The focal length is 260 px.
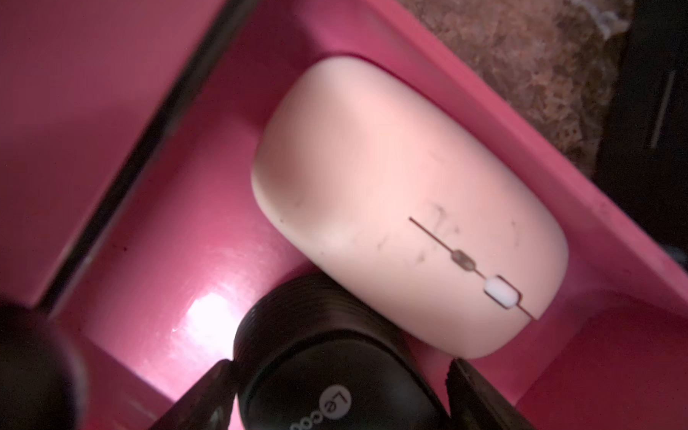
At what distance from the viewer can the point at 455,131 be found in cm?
8.0

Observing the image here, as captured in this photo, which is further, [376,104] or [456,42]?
[456,42]

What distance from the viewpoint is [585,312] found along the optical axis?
10.9 centimetres

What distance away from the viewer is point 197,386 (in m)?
0.075

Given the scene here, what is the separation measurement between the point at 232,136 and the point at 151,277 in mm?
62

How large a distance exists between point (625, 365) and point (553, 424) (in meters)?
0.032

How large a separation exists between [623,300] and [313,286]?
124 mm

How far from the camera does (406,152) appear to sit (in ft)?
0.256

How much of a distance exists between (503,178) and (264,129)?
0.083m

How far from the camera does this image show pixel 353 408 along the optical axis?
0.076 m

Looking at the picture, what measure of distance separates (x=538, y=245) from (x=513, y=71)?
68 millimetres

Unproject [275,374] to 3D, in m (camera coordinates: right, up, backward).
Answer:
(-0.020, -0.044, -0.073)

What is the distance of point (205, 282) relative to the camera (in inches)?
4.00

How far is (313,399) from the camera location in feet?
0.244

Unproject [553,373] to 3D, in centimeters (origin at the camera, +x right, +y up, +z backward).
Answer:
(8.8, -6.3, -10.7)

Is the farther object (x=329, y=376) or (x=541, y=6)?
(x=541, y=6)

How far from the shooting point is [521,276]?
0.262 ft

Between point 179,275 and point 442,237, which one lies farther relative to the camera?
point 179,275

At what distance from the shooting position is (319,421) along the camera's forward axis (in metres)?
0.075

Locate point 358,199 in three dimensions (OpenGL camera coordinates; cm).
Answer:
(0.4, 0.4, -7.6)

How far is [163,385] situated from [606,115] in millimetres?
211
